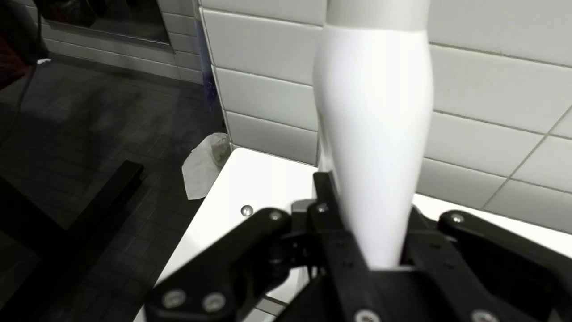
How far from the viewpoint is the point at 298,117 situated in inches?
16.71

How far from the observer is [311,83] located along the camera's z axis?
0.38 m

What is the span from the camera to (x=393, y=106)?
0.10 metres

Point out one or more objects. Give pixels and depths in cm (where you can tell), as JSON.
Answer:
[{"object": "screw", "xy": [246, 211]}, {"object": "dark floor", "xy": [156, 214], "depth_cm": 95.5}, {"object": "white bottle", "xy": [375, 111], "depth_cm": 10.1}]

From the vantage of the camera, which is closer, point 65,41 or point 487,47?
point 487,47

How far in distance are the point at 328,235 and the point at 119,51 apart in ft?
5.05

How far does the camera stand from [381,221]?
111 mm

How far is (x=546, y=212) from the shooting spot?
1.318 ft

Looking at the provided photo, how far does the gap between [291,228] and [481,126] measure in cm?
30.6

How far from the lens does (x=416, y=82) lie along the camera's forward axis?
102 millimetres

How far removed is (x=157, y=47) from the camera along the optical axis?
4.197 feet

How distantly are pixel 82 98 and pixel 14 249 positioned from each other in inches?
26.19

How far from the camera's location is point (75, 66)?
1472 millimetres

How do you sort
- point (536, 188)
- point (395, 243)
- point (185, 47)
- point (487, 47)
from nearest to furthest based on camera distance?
1. point (395, 243)
2. point (487, 47)
3. point (536, 188)
4. point (185, 47)

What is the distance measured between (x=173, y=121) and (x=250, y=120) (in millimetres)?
841

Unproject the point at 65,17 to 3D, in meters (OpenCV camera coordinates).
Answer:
(-1.091, -0.711, 1.626)

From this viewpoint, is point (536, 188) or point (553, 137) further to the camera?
point (536, 188)

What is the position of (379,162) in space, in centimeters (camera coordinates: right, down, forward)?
(3.0, 0.0, 10.7)
